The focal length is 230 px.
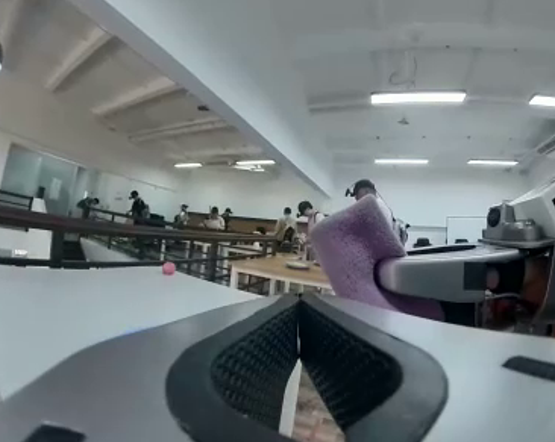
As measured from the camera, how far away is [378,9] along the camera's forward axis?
1.912 metres

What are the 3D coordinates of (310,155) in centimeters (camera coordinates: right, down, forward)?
(63.7, -129.2, 433.3)

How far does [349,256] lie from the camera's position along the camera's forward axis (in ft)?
0.558

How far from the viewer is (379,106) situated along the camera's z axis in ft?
12.077

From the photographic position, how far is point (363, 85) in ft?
10.869

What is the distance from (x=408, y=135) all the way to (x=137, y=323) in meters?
5.633

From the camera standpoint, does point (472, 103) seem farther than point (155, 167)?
No

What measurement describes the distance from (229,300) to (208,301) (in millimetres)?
101

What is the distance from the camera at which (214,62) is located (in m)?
1.751

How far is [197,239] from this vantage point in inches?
76.28

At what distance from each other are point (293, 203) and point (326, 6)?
4868 mm

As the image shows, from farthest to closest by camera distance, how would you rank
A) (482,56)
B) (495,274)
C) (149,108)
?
1. (149,108)
2. (482,56)
3. (495,274)

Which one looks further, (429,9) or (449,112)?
(449,112)

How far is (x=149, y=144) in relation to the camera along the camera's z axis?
6.242 m

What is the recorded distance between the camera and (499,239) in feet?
0.479

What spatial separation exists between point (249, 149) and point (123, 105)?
11.363ft

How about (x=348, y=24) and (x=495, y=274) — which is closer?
(x=495, y=274)

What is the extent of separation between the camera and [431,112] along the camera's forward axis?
3.551 m

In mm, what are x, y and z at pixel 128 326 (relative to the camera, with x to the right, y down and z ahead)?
(-437, 321, 608)

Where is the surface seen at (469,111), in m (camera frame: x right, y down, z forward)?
(3.706, -2.002, 3.220)

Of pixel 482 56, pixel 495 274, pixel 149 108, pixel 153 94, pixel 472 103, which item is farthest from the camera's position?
pixel 149 108

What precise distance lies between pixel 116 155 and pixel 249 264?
20.825 ft

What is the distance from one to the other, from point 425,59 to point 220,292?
388.0cm
